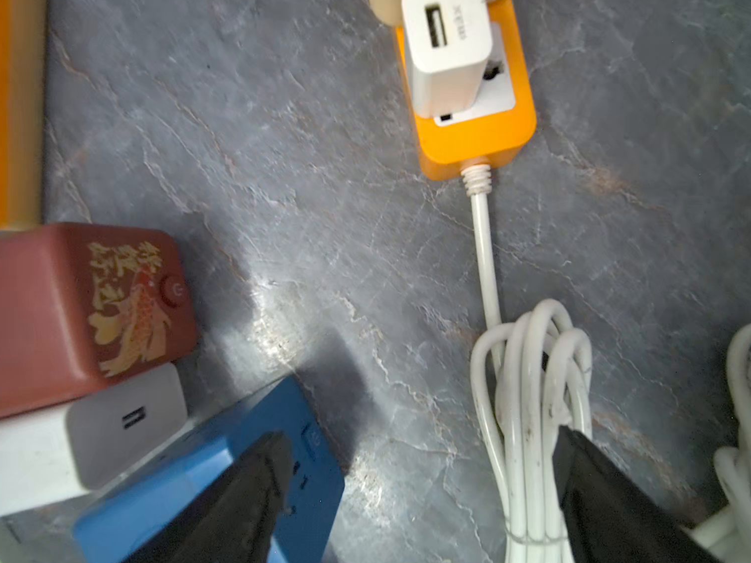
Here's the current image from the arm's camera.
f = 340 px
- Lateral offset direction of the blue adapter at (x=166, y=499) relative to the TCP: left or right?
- Hmm, left.
